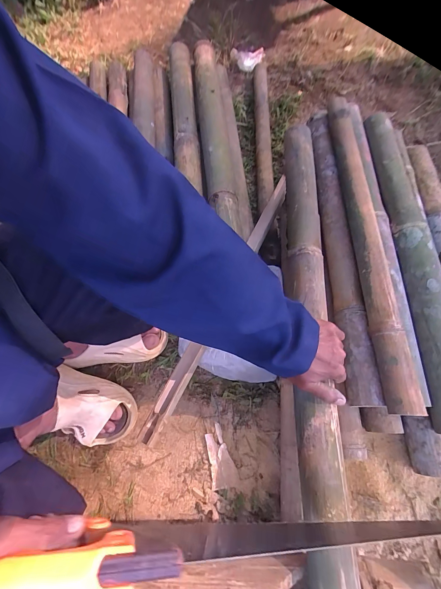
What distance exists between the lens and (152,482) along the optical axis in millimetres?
514

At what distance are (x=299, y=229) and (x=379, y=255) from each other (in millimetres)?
144

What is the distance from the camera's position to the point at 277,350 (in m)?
0.351

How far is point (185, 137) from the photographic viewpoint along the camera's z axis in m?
0.700

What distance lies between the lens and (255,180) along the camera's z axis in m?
0.726

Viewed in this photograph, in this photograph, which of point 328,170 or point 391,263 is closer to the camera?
point 391,263

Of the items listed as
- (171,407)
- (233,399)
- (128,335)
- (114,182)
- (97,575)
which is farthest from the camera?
(233,399)

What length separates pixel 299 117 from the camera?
2.531 feet

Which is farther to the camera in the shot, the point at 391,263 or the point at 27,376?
the point at 391,263

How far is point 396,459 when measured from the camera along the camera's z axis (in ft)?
1.578

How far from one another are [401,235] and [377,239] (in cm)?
8.0

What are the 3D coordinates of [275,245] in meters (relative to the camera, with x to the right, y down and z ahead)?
(0.129, -0.115, 0.642)

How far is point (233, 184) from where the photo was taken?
0.638 m

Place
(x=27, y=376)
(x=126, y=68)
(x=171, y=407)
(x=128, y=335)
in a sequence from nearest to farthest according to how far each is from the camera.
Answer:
1. (x=27, y=376)
2. (x=171, y=407)
3. (x=128, y=335)
4. (x=126, y=68)

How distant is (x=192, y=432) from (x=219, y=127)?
803 mm

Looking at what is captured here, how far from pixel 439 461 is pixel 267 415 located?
27.6 cm

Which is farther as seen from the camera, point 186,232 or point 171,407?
point 171,407

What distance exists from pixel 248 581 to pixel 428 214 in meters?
0.715

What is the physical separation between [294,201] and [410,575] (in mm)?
555

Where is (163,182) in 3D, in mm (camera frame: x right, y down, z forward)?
(-42, -83, 201)

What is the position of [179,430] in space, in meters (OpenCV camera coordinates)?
(-0.081, 0.270, 0.540)

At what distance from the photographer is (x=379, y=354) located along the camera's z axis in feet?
1.393

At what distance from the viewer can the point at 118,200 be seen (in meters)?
0.185
